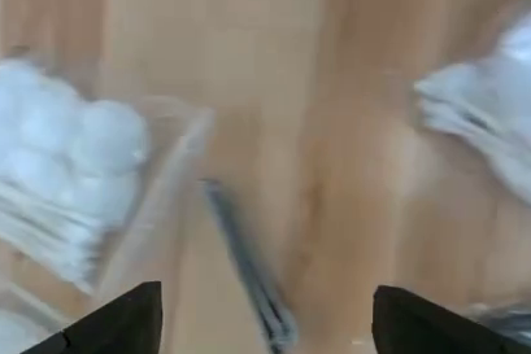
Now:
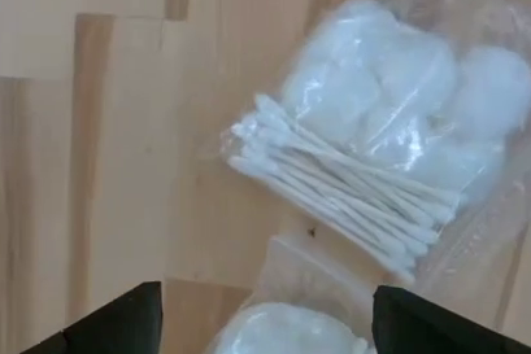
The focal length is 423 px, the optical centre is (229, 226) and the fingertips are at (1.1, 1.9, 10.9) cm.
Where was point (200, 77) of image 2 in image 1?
out of view
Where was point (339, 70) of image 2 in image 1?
out of view
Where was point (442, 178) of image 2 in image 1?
[80, 206]
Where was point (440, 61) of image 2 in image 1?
[68, 112]
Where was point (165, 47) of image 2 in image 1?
out of view
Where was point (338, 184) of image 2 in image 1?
[4, 209]
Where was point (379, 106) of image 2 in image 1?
[22, 147]
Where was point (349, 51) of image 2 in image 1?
out of view
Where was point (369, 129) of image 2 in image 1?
[18, 164]
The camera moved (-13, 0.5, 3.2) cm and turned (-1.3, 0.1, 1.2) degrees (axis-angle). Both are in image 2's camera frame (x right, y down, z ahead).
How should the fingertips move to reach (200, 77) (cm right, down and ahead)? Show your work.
Match in image 1: out of view, so can't triangulate
Depth ≈ 15.8 cm
Right of the camera = (x - centre x) * depth / focal length = (200 - 229) * 15.8 / 423 = -1.1 cm
Down from the camera = (y - centre y) * depth / focal length = (77 - 226) * 15.8 / 423 = -5.6 cm
From the fingertips = (right, down, depth) - fingertips = (-1.1, -5.6, 15.8) - (1.1, 1.9, 10.9) = (-2.2, -7.5, 4.9) cm
Is that point where the fingertips would close? no
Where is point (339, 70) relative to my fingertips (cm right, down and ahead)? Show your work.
Match in image 1: out of view, so can't triangulate
Depth ≈ 13.1 cm
Right of the camera = (x - centre x) * depth / focal length = (339 - 229) * 13.1 / 423 = 3.4 cm
Down from the camera = (y - centre y) * depth / focal length = (70 - 226) * 13.1 / 423 = -4.8 cm
From the fingertips = (right, down, depth) - fingertips = (3.4, -4.8, 13.1) - (1.1, 1.9, 10.9) = (2.3, -6.7, 2.2) cm
Is that point where the fingertips would close? no
